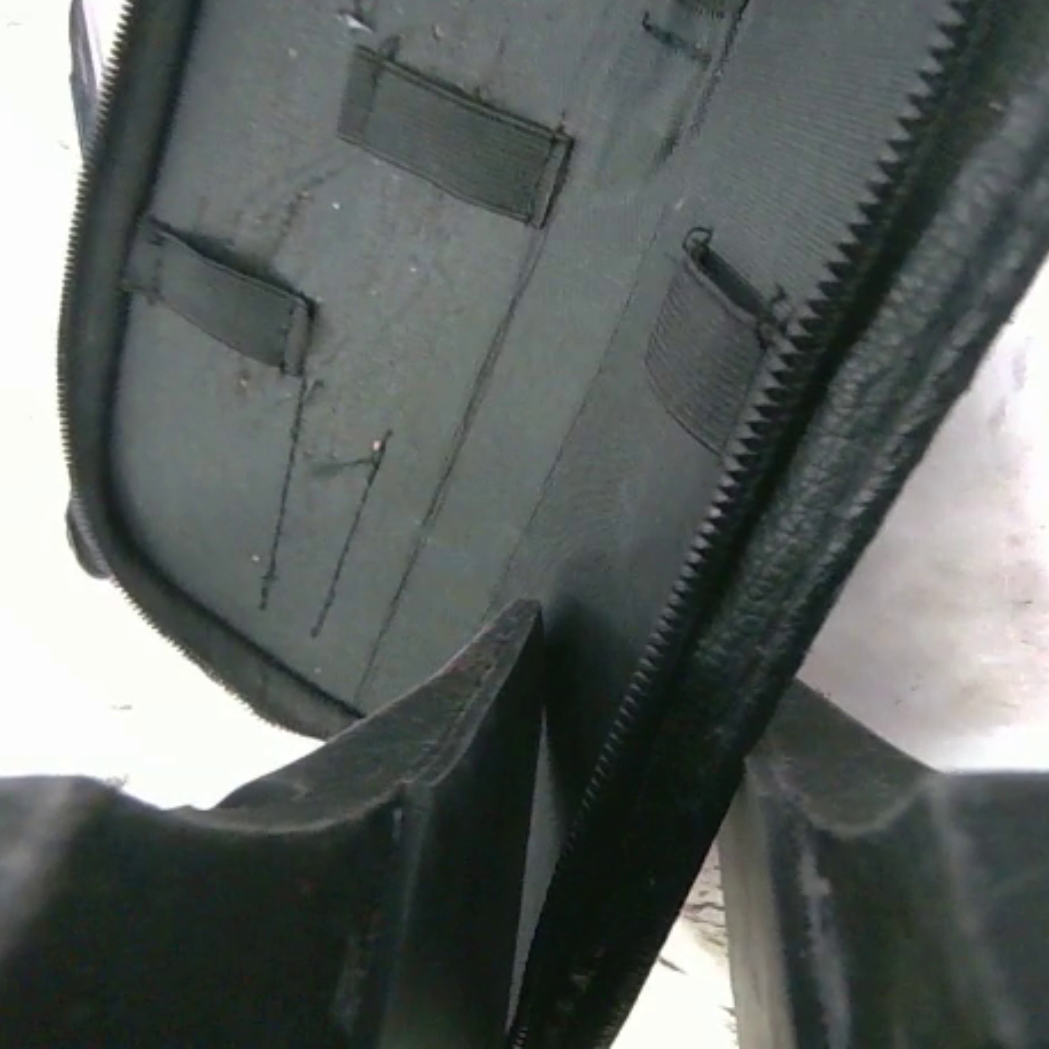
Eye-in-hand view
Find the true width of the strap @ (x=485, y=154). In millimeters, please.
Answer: 16 millimeters
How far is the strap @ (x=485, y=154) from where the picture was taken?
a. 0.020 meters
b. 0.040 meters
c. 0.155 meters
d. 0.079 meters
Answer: c
